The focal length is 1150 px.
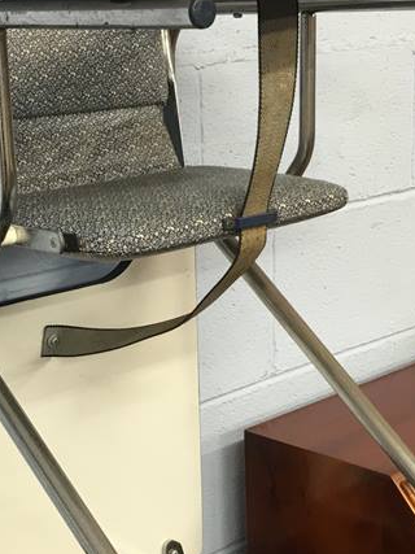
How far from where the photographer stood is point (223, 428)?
1522 millimetres

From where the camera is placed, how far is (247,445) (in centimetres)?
149

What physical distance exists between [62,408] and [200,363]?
0.86 feet

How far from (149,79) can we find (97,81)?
7 centimetres

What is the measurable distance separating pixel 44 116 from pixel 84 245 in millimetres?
265

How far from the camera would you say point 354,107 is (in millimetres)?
1631

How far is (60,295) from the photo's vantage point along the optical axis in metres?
1.25

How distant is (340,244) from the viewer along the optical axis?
1643mm

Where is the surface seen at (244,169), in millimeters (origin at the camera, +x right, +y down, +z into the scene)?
(41, -121, 1313)

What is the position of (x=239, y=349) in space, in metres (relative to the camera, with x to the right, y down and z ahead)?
(0.04, 0.10, 1.52)

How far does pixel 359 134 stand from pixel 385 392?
367 millimetres

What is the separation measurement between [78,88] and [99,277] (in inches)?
8.9

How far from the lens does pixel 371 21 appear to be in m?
1.63

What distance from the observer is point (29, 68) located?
3.69 ft

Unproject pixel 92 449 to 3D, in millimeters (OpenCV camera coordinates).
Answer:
(-131, 197, 1299)

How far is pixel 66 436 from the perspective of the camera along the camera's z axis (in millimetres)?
1270

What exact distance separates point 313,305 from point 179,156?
16.9 inches

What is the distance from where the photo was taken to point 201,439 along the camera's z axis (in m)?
1.49
